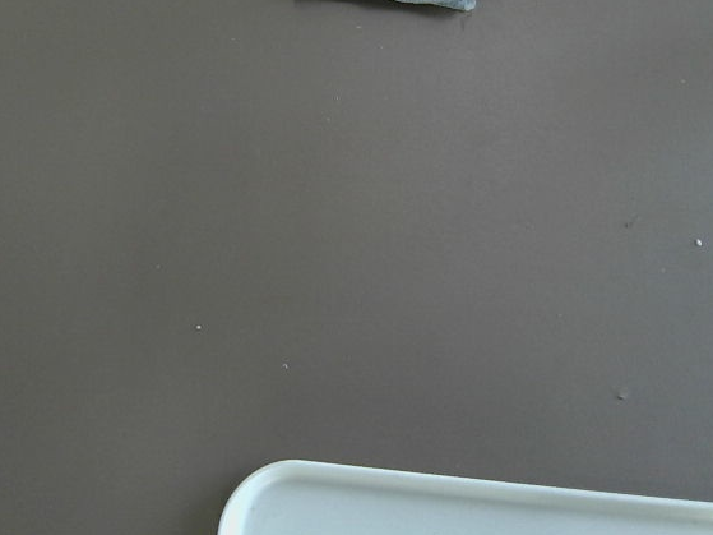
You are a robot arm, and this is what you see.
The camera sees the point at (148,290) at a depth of 325 mm.
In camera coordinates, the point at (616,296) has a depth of 318 mm.
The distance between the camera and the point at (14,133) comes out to 355 mm.
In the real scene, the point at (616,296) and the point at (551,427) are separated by 79 mm, point to point.
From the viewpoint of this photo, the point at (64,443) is 302 mm away.
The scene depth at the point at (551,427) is 299 mm.
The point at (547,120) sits 349 mm from the camera.
